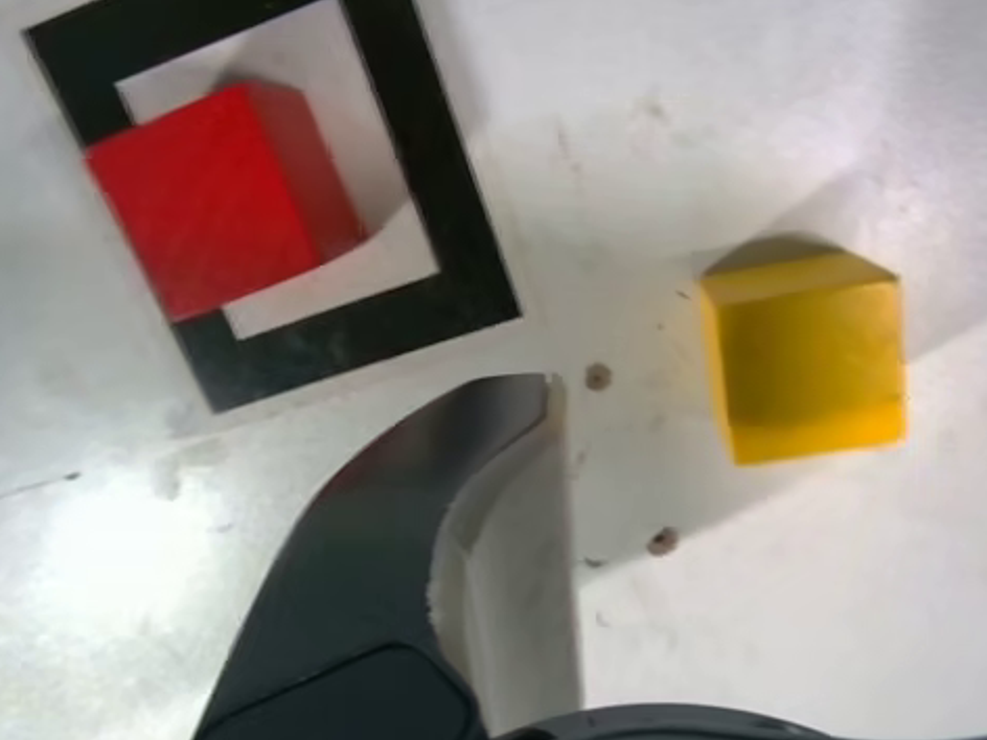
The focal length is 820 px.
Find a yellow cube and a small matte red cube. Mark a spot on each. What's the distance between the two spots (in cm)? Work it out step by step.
Yellow cube: pixel (806, 364), depth ≈ 18.2 cm
Small matte red cube: pixel (224, 193), depth ≈ 17.5 cm
Offset in the image plane ≈ 13.2 cm
Depth offset = 18.2 − 17.5 = 0.7 cm
Straight-line distance = √(offset in the image plane² + depth offset²) = √(13.2² + 0.7²) = 13.2 cm
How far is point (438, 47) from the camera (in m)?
0.198
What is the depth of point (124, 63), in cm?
20.3
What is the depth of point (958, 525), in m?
0.238
